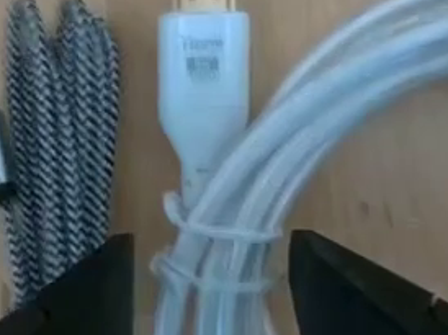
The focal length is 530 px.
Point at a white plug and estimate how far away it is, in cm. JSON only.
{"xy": [206, 84], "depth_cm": 11.5}
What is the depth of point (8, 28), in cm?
12.9
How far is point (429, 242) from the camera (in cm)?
11.6
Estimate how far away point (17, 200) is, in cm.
12.4
